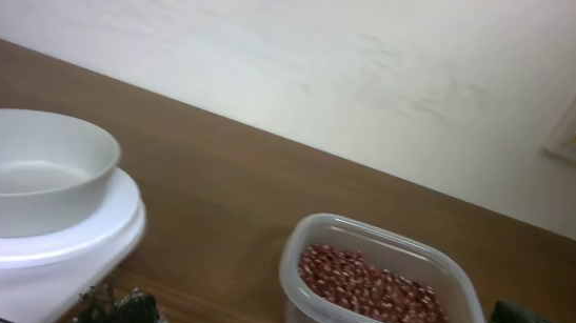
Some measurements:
Q: If the robot picked up the container located at (55, 153), which way would it have to carry it in the image to reach the scale located at (51, 264), down or up?
A: down
Q: How should the gripper move sideways to get away from the scale located at (51, 264): to the left or to the right?
A: right
Q: State which way the container located at (55, 153) must move sideways for it to be horizontally centred in the photo.
A: right
Q: After the gripper moves 3 in in its pointing direction, are the fingertips short of the point level with the scale located at (51, 264)?
A: yep
